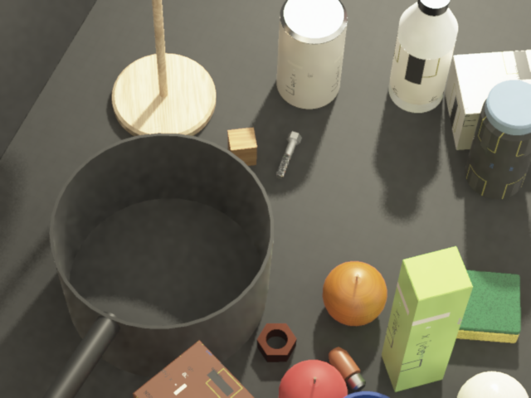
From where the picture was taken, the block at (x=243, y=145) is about 5 ft away.
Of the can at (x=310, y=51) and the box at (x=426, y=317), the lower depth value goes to the box.
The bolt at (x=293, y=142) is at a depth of 5 ft.
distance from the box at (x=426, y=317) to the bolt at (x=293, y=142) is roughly 1 ft
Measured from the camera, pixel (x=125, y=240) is 5 ft away.
